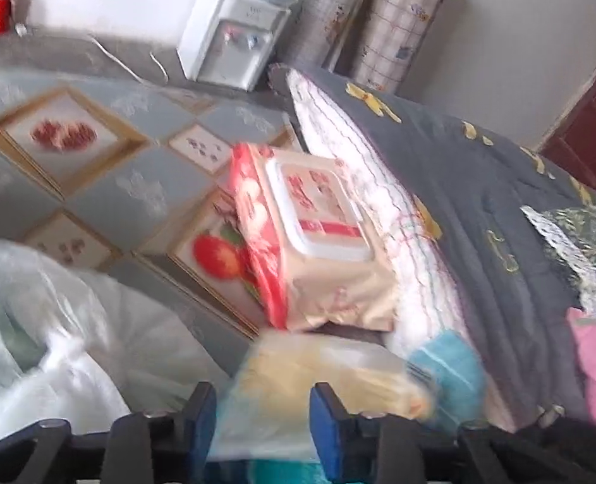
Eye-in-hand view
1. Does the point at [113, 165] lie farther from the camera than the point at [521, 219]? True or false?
false
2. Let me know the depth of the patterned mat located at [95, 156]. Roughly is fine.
407 mm
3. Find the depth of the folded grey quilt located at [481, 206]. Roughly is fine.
589 mm
